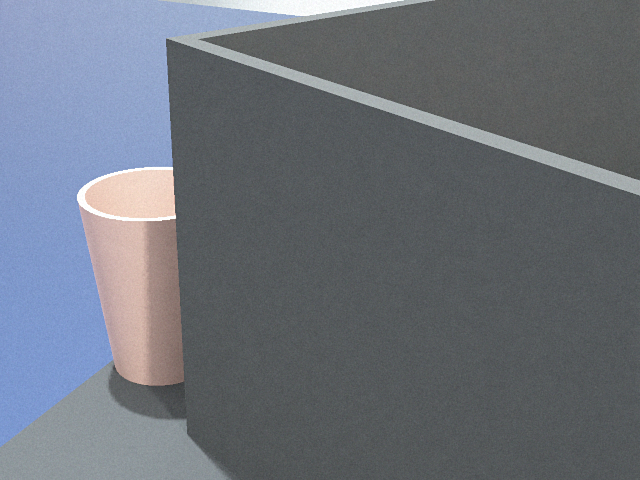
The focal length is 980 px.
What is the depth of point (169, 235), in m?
0.41
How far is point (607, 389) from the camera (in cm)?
23.5
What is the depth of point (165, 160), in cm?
333.7
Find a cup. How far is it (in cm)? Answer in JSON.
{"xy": [137, 270], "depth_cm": 42.1}
